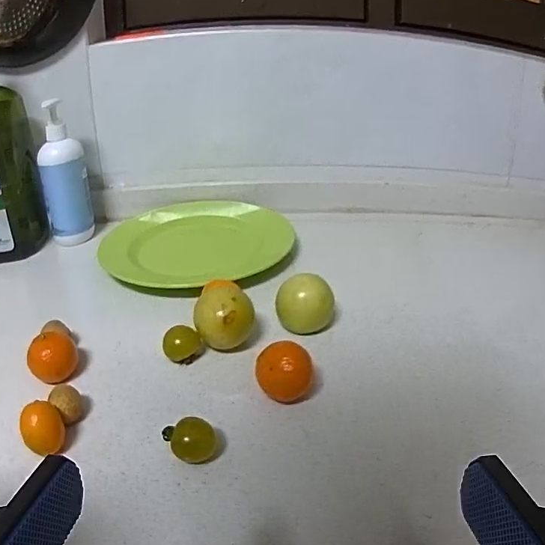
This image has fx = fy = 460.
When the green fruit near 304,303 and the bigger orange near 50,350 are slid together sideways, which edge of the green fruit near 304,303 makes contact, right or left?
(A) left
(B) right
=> A
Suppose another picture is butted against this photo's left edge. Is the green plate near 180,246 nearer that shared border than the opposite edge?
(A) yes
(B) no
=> A
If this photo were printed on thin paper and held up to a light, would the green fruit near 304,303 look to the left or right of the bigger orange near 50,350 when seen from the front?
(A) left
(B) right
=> B
